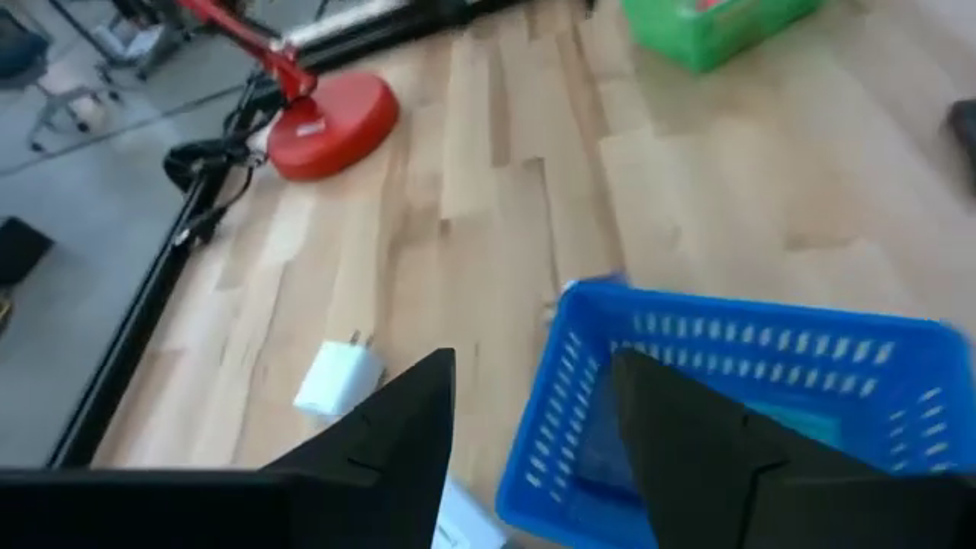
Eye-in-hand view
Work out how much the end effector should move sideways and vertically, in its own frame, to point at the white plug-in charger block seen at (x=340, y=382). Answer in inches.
left: 4.0 inches / down: 4.1 inches

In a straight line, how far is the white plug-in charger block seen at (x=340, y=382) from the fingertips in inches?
8.5 inches

